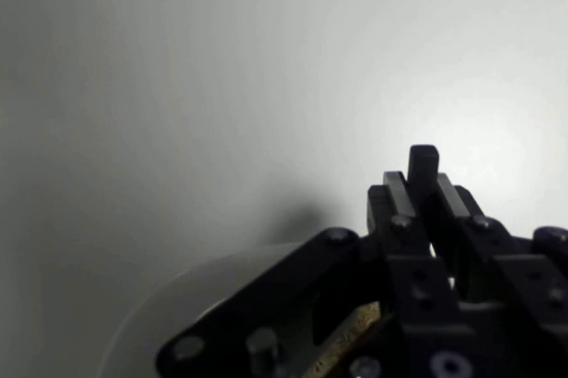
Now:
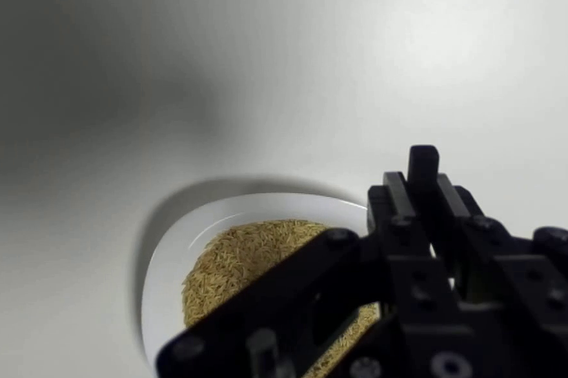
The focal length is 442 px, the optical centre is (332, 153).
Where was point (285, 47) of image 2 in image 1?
[283, 63]
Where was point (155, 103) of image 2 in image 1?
[121, 152]
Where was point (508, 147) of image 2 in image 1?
out of view
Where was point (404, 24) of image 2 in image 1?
[427, 19]
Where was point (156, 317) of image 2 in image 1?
out of view
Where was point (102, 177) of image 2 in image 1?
[48, 265]
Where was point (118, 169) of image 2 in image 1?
[70, 252]
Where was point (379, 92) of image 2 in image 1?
[413, 105]
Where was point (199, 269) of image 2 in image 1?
out of view
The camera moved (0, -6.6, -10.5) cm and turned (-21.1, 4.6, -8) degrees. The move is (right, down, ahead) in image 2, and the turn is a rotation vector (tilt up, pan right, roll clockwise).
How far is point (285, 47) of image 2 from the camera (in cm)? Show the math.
Same point in image 1: (283, 63)
Lens distortion: small
Without the rotation = (283, 63) rotated by (21.1, -4.6, 8) degrees = (263, -142)
Disparity in y = -142 - 47 = -189 px
Pixels from centre = -142 - 153 = -295 px
Depth = (focal length × move down - pixels from centre × move ahead) / disparity = (442 × (-6.6) - (-295) × (-10.5)) / (-189) = (-2917.2 - 3097.5) / (-189) = -6014.7 / (-189) = 31.8 cm
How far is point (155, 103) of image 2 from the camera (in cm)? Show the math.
Same point in image 1: (121, 152)
Lens distortion: small
Without the rotation = (121, 152) rotated by (21.1, -4.6, 8) degrees = (69, -60)
Disparity in y = -60 - 103 = -163 px
Pixels from centre = -60 - 153 = -213 px
Depth = (focal length × move down - pixels from centre × move ahead) / disparity = (442 × (-6.6) - (-213) × (-10.5)) / (-163) = (-2917.2 - 2236.5) / (-163) = -5153.7 / (-163) = 31.6 cm
